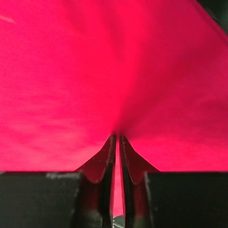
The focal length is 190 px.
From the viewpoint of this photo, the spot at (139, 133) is 14.6 cm away.
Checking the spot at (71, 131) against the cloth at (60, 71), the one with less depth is the cloth at (60, 71).
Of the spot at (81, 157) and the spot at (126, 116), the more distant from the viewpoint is the spot at (81, 157).
